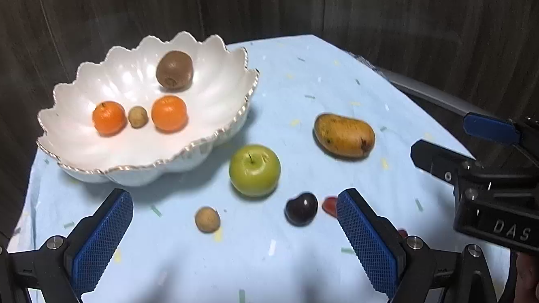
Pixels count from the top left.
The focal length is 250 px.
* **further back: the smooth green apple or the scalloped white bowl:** scalloped white bowl
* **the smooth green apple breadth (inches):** 2
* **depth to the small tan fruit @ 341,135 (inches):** 10
